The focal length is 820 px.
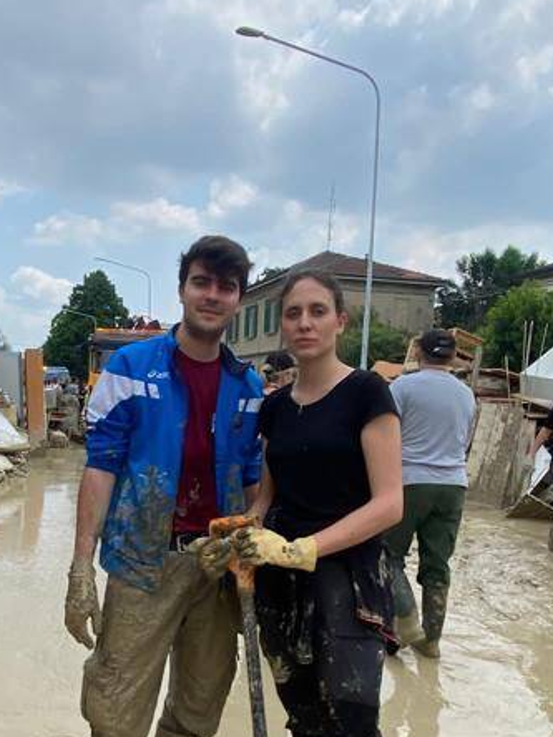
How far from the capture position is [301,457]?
217 cm

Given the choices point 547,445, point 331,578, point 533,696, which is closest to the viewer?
point 331,578

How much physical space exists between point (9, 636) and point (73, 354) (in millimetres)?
52489

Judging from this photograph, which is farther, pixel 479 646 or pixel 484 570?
pixel 484 570

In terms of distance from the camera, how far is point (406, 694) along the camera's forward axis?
4052 millimetres

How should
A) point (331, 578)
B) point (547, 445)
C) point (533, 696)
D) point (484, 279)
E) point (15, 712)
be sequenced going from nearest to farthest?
point (331, 578), point (15, 712), point (533, 696), point (547, 445), point (484, 279)

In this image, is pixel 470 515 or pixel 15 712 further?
pixel 470 515

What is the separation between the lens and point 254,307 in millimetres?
46479

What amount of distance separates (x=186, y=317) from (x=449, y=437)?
2.48 m

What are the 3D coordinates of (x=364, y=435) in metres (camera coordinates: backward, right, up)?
(-2.13, 0.22, -0.18)

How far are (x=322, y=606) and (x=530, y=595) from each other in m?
4.62

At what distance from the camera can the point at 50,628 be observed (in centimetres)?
489

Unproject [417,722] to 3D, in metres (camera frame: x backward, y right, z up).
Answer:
(-3.74, 0.66, -1.67)

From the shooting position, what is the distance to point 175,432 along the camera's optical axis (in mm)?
2279

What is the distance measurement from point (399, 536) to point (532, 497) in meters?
5.69

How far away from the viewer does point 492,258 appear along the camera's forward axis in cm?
4663

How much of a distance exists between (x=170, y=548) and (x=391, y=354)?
31.2m

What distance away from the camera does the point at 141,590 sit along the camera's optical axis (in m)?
2.19

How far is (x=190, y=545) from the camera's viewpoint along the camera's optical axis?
7.26ft

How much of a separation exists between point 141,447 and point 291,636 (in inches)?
26.2

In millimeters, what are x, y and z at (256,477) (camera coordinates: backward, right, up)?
(-2428, -63, -334)

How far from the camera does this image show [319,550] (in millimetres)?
1994
